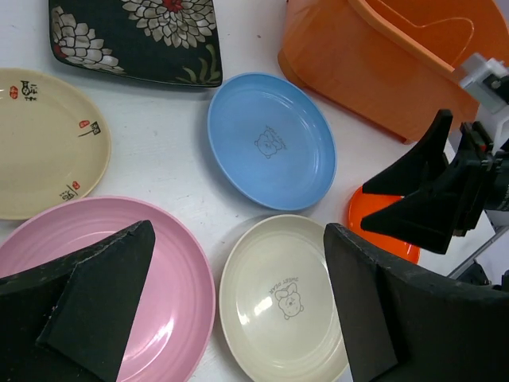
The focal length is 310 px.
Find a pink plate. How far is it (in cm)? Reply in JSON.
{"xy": [172, 326], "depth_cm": 31.2}
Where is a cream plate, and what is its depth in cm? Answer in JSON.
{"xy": [56, 141], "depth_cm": 31.0}
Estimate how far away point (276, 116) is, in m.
0.455
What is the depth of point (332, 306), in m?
0.405
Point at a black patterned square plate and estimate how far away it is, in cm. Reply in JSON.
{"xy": [151, 40], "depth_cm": 38.9}
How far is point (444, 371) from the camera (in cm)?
6.2
